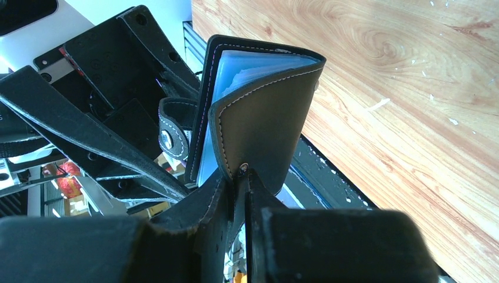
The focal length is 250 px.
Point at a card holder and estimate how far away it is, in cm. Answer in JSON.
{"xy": [257, 117], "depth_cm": 12.4}
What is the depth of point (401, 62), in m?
0.23
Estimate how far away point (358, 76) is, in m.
0.28
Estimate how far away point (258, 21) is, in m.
0.41
